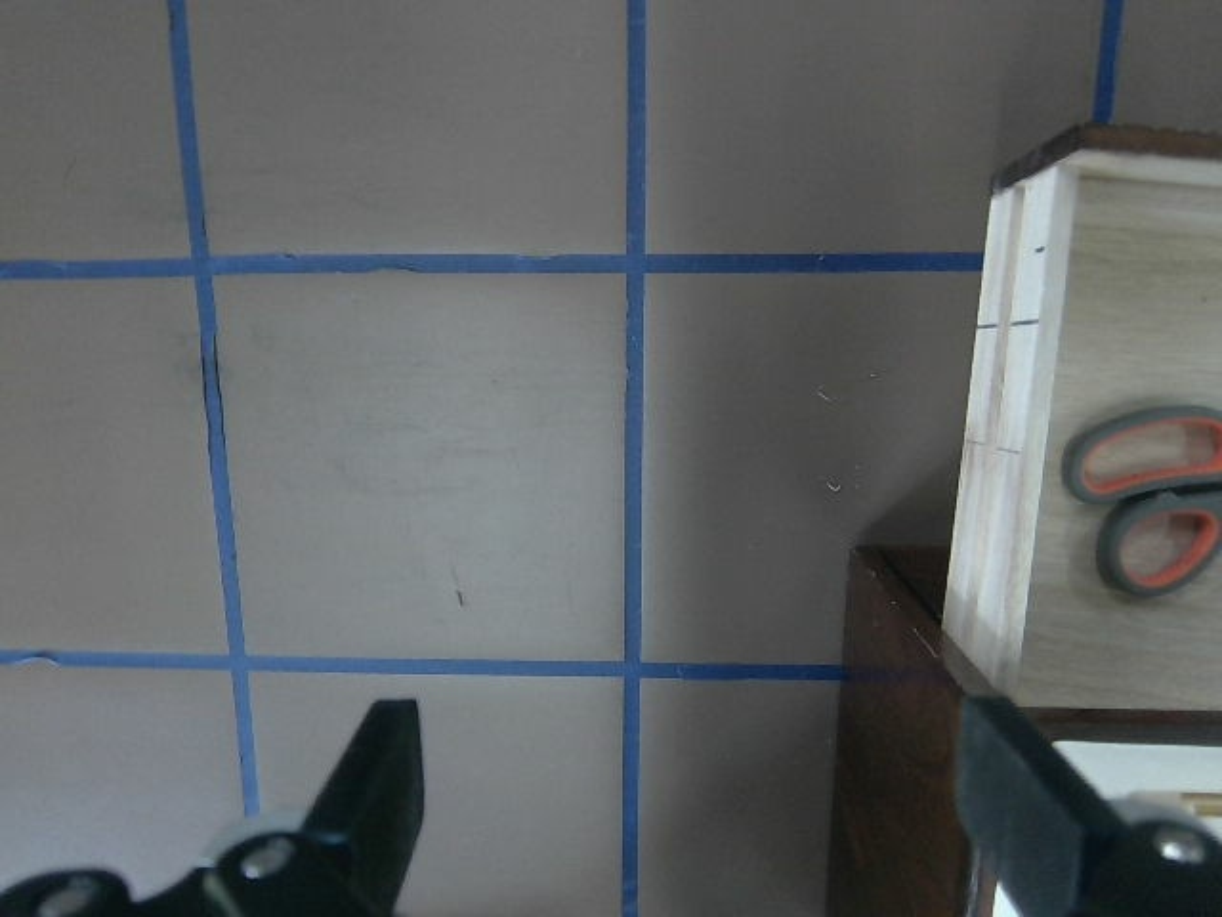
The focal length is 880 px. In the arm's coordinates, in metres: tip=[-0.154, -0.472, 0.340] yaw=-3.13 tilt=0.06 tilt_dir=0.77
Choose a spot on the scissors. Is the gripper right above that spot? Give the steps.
Scissors: at (1152, 463)
Where the gripper would land: (665, 473)
Offset right in the picture ≈ 0.198 m
Offset up in the picture ≈ 0.025 m
Picture right, in the arm's axes = (cos(yaw), sin(yaw)) = (cos(-3.13), sin(-3.13)) = (-1.000, -0.012)
Picture up, in the arm's axes = (-sin(yaw), cos(yaw)) = (0.012, -1.000)
Move = offset right * picture right + offset up * picture up = 0.198 * (-1.000, -0.012) + 0.025 * (0.012, -1.000) = (-0.198, -0.027) m
Goal = tip + move = (-0.154, -0.472) + (-0.198, -0.027) = (-0.352, -0.499) m
Distance to move = sqrt((-0.198)^2 + (-0.027)^2) = 0.200 m
Lined up (within 0.02 m)? 0.200 >= 0.02, so no
